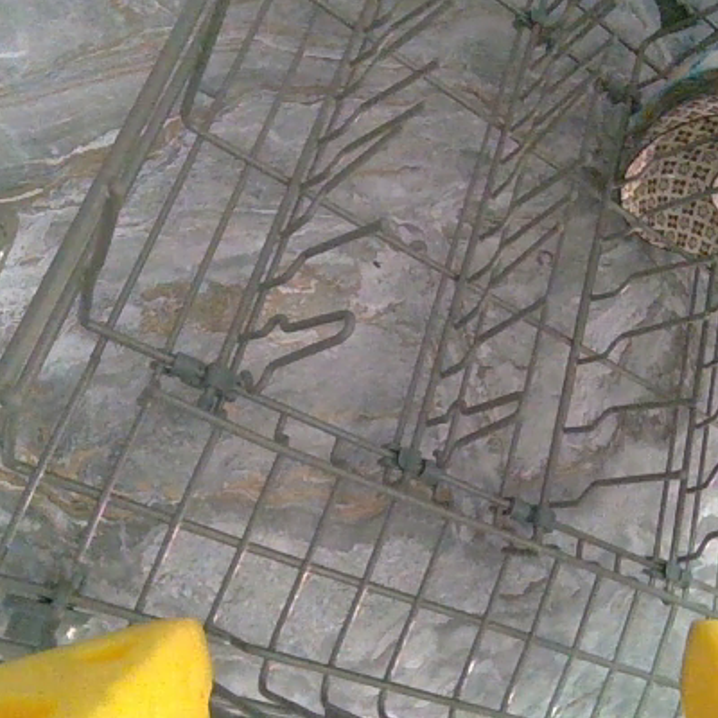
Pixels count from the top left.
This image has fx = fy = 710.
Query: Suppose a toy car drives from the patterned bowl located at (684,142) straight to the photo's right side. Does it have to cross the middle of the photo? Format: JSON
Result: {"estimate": "no"}
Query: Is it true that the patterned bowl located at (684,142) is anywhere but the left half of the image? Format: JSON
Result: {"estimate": "yes"}
